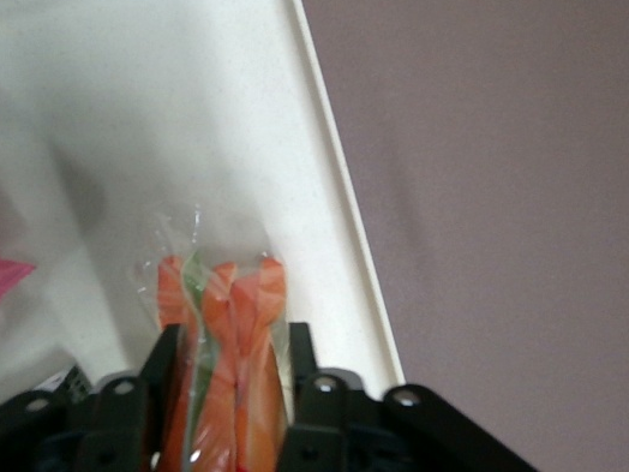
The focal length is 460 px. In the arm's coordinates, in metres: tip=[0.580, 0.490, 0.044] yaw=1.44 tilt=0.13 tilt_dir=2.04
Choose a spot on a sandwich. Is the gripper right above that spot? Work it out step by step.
Sandwich: pixel (221, 358)
Spot straight below the gripper: (240, 343)
Gap right in the picture ~ -0.006 m
Gap up in the picture ~ 0.000 m
Picture right, in the arm's axes = (cos(yaw), sin(yaw)) = (cos(1.44), sin(1.44)) = (0.130, 0.991)
Picture up, in the arm's axes = (-sin(yaw), cos(yaw)) = (-0.991, 0.130)
Move = gap right * picture right + gap up * picture up = -0.006 * (0.130, 0.991) + 0.000 * (-0.991, 0.130) = (-0.001, -0.006) m
Goal = tip + move = (0.580, 0.490) + (-0.001, -0.006) = (0.579, 0.484) m
Distance to move = sqrt((-0.001)**2 + (-0.006)**2) = 0.006 m
Lined up (within 0.02 m)? 0.006 < 0.02, so yes
